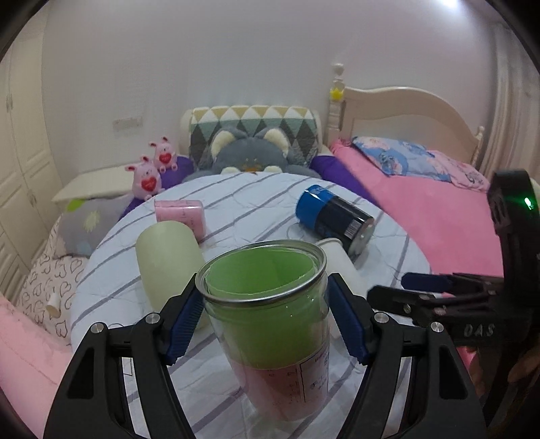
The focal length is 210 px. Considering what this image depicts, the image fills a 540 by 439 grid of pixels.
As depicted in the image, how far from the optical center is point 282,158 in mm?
902

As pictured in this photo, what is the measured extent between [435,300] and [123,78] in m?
1.527

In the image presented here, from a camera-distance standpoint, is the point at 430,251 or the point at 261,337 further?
the point at 430,251

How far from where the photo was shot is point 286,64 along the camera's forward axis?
2.928 feet

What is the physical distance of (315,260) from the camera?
10.2cm

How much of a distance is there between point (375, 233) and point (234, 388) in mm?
300

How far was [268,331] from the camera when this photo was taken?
79mm

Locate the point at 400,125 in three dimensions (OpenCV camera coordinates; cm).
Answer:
(90.9, -65.6, 108.0)

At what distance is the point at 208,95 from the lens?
0.981m

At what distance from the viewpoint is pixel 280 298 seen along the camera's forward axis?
78mm

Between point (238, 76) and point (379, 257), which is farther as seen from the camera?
point (238, 76)

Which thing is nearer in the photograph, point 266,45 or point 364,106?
point 266,45

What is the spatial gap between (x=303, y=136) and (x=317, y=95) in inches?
12.49

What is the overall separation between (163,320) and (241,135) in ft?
3.035

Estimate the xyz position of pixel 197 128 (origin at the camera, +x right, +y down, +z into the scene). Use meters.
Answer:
(-0.339, -0.467, 0.931)

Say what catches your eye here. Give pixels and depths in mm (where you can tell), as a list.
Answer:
- clear jar (270, 324)
- white cup (338, 256): 194 mm

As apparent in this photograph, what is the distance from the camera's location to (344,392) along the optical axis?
13.4 centimetres

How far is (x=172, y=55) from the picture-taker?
2.616 ft
